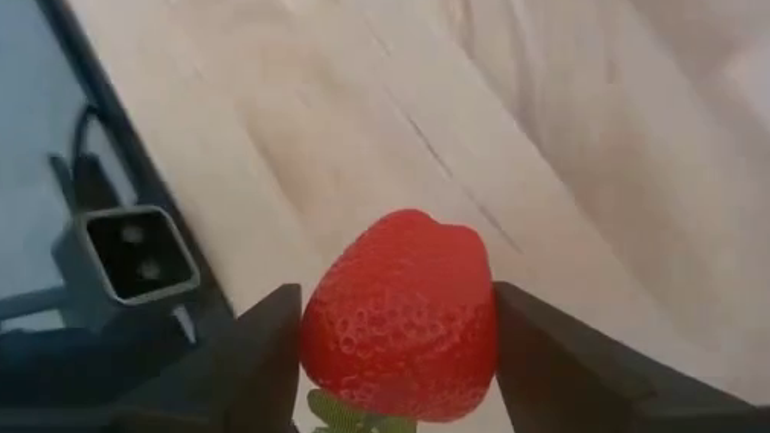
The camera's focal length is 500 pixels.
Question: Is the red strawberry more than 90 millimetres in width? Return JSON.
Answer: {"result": false}

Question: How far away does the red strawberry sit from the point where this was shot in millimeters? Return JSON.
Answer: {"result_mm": 91}

